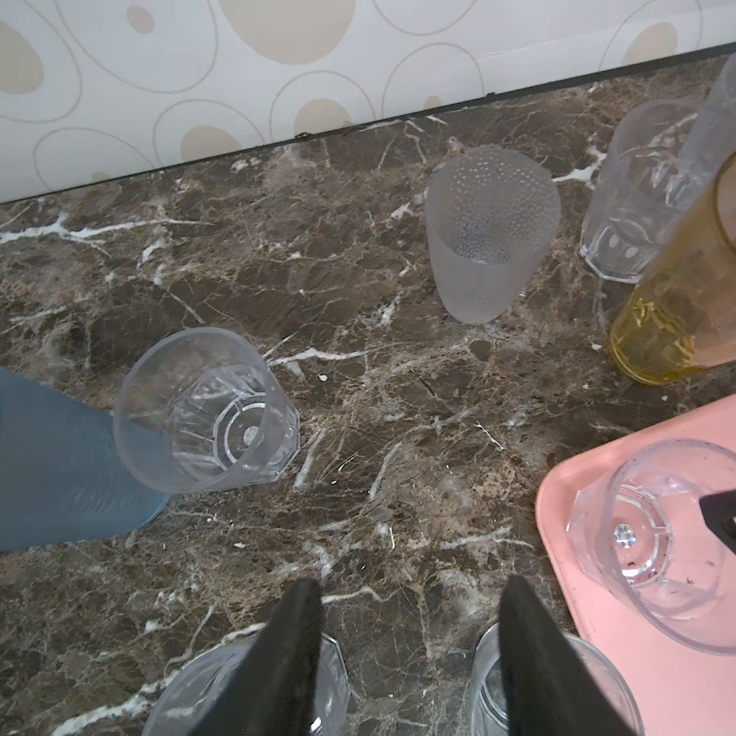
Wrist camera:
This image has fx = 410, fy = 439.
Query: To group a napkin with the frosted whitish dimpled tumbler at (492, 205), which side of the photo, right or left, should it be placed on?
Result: Right
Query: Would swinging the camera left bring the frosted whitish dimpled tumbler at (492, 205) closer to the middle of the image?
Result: No
